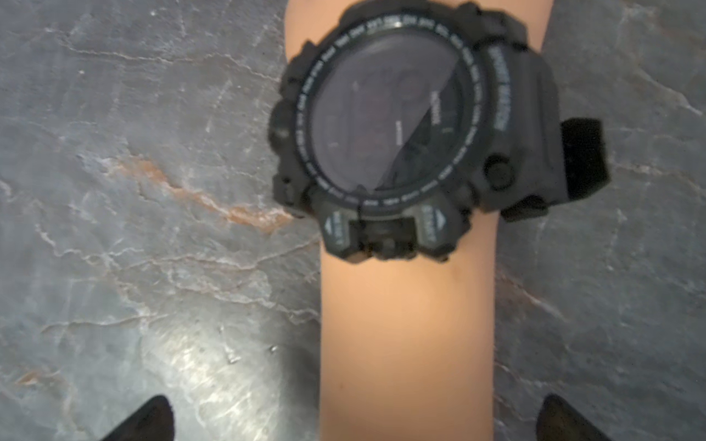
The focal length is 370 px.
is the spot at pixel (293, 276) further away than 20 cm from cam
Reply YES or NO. NO
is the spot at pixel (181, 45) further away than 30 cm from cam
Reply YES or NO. NO
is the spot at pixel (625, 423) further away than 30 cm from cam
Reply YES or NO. NO
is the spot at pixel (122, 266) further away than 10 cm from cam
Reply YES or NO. YES
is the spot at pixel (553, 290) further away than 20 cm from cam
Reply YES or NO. NO
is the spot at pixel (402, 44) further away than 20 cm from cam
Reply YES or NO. NO
